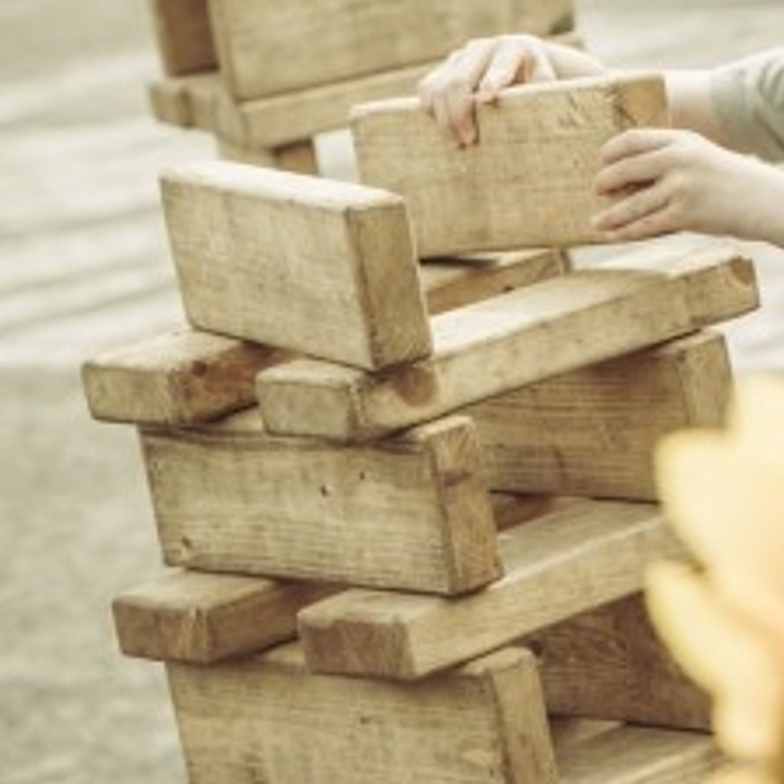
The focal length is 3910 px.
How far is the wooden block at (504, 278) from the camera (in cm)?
327.3
